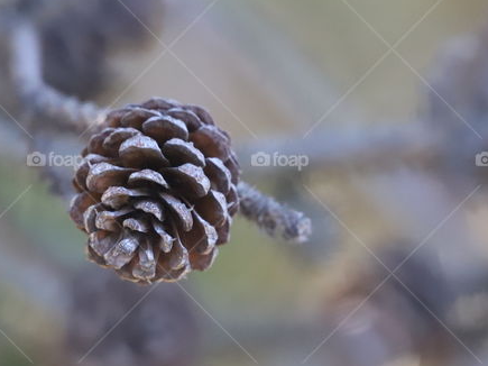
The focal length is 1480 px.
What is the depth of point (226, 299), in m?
0.435
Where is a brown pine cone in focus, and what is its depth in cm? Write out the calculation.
Position in the image: (156, 191)
Edge pixels: (134, 281), (178, 103)
Size in the image = √((178 - 134)² + (281 - 103)²) = 183 px
Actual size ≈ 3.6 cm
Depth = focal length × actual size / size in the image = 1480 × 3.6 / 183 = 29.1 cm
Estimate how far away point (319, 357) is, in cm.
45.1
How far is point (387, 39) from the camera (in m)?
0.527
